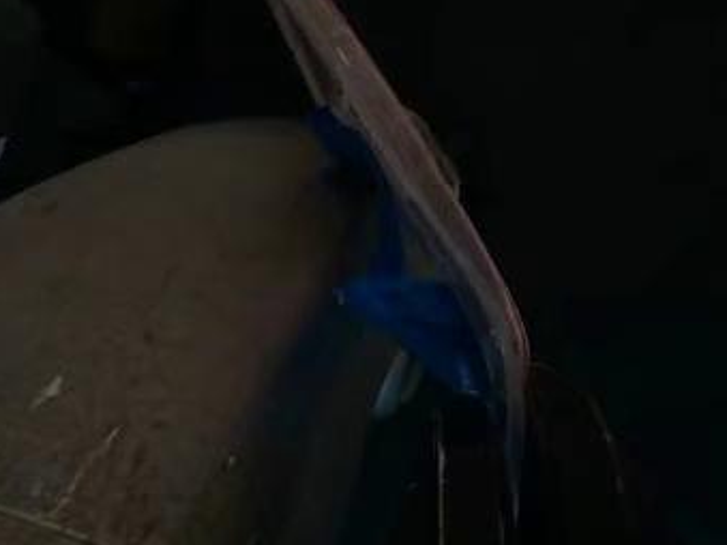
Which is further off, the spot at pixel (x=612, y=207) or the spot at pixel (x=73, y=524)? The spot at pixel (x=612, y=207).
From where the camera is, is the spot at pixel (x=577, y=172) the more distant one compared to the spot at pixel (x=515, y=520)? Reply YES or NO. YES.
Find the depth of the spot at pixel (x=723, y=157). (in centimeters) About 59.6 cm.
